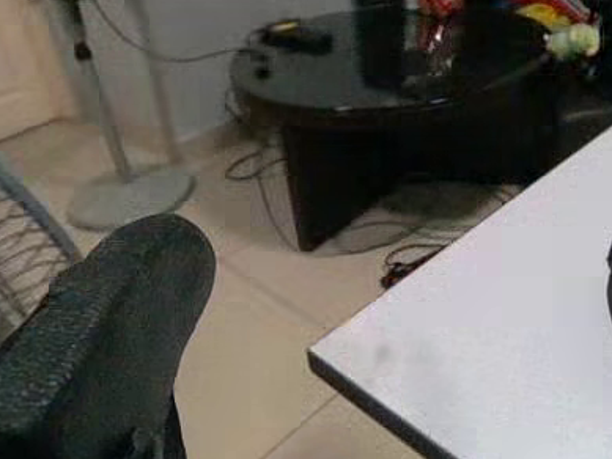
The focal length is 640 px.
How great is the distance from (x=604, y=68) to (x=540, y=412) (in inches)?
44.00

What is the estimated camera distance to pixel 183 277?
0.082m

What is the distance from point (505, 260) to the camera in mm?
406

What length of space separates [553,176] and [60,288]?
0.458 m

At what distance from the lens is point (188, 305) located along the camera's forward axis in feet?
0.281

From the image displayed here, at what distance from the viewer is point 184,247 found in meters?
0.083

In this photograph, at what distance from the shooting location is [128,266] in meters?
0.076

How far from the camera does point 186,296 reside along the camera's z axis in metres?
0.084

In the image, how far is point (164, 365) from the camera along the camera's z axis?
3.10 inches

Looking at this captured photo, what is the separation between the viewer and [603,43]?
1.206m

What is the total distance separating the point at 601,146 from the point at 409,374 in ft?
0.927

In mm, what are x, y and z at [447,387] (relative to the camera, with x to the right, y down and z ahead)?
(74, 83, 335)

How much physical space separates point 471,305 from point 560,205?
0.124m

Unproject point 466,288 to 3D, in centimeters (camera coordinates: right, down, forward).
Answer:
(9.9, 3.7, 39.2)

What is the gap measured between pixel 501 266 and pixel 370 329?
97 mm

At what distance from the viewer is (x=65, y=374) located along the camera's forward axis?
64mm

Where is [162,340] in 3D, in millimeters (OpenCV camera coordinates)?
(-17, 13, 78)
